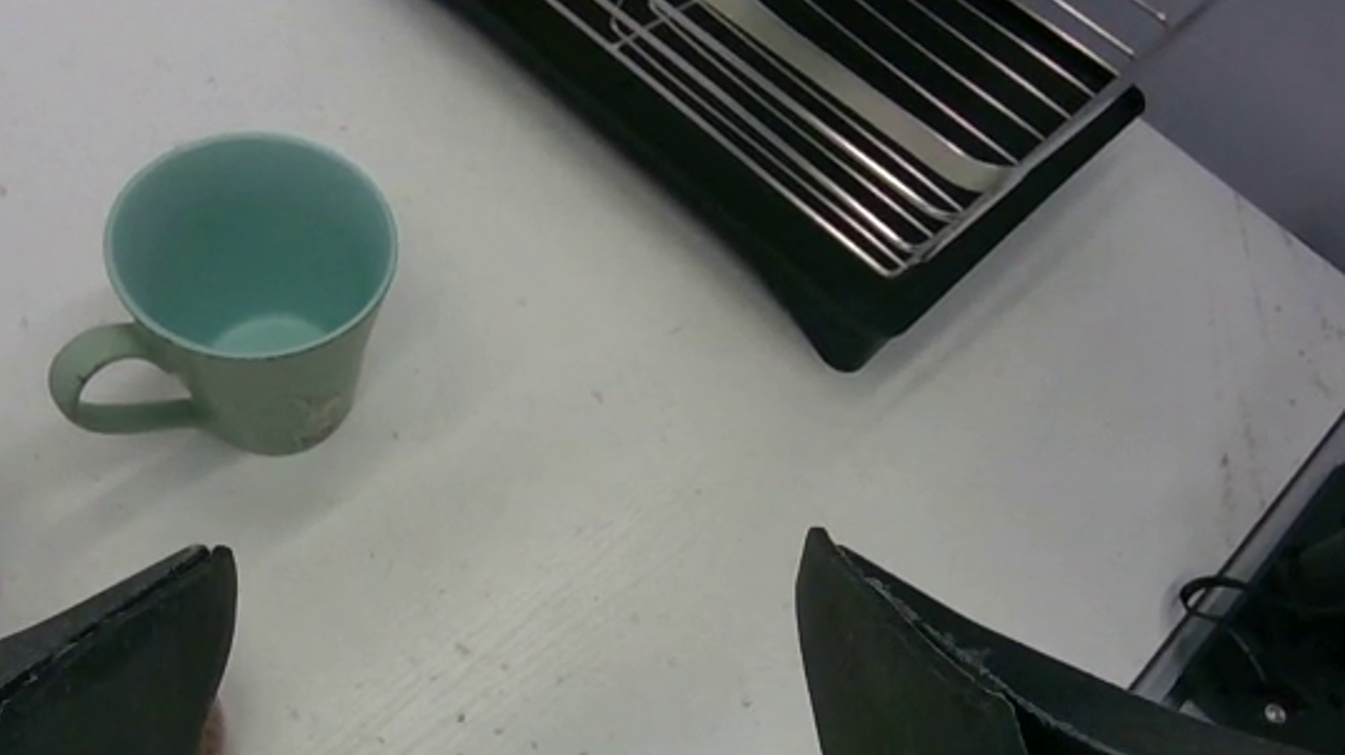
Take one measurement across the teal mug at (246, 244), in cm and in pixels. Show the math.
True span ≈ 12.5 cm
Edge pixels: (188, 427), (281, 136)
Apparent span = sqrt((281 - 188)^2 + (427 - 136)^2) = 305 px
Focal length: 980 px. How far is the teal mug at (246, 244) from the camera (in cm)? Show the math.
Depth = focal length * true span / apparent span = 980 * 12.5 / 305 = 40.2 cm
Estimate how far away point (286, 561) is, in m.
0.416
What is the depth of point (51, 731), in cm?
9.5
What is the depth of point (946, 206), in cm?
52.1
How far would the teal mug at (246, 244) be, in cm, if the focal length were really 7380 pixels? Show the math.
Depth = focal length * true span / apparent span = 7380 * 12.5 / 305 = 302.5 cm
